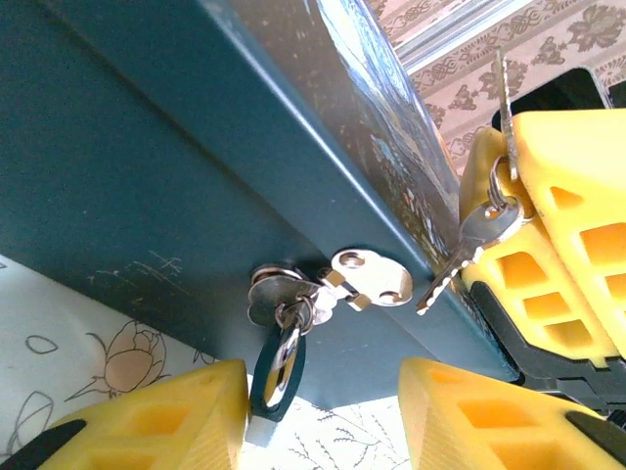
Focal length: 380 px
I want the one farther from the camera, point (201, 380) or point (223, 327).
Point (223, 327).
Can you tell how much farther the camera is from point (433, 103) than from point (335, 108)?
Approx. 60.6 centimeters.
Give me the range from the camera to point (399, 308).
Approx. 8.4 centimeters.
